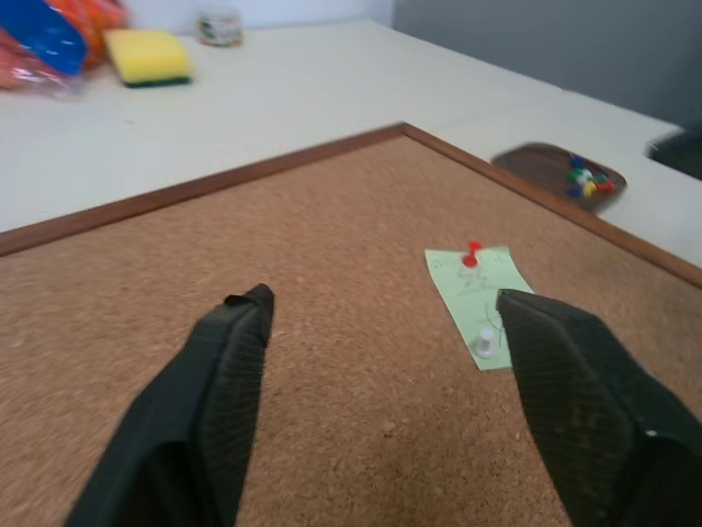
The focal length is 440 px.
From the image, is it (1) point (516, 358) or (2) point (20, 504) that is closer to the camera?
(1) point (516, 358)

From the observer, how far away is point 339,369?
0.574 feet

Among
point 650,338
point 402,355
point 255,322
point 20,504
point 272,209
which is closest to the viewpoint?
point 255,322

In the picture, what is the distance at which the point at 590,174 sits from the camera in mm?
341

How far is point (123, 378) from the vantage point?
0.532 feet

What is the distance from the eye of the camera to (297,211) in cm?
25.9

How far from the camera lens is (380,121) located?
0.38 m

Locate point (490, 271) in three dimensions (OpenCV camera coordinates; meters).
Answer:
(0.075, 0.003, 0.232)

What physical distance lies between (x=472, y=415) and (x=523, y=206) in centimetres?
17.7

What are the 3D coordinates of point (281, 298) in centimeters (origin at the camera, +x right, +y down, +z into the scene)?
(-3.3, 1.5, 20.3)

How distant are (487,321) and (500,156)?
0.19 meters

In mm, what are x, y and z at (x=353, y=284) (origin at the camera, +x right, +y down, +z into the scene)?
(1, 9, 214)

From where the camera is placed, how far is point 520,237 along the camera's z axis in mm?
263

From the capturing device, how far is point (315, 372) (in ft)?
0.57

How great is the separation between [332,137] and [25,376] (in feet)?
0.84

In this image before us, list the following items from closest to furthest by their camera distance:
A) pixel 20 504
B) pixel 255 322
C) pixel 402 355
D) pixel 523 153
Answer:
pixel 255 322
pixel 20 504
pixel 402 355
pixel 523 153

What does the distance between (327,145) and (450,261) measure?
14.4 cm

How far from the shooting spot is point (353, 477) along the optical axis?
0.14 m

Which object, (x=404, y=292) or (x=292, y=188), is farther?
(x=292, y=188)

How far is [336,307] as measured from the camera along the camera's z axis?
0.20m

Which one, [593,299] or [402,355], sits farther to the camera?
[593,299]

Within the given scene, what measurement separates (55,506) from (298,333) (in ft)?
0.32

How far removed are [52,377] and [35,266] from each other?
0.07 metres
